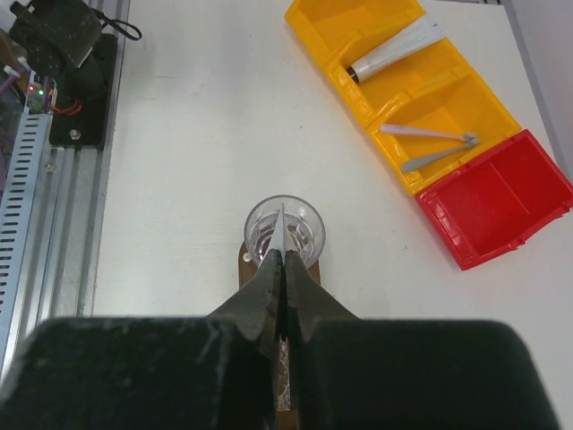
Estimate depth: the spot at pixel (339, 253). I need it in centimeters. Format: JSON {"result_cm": 47.7}
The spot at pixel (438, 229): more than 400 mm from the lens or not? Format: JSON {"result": true}
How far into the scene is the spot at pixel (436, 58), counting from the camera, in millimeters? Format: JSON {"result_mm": 548}
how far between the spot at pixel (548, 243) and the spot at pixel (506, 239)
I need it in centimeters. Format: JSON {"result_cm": 13.4}
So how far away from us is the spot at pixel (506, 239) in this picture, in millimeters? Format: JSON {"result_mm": 453}
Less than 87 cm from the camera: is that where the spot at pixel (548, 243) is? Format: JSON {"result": true}
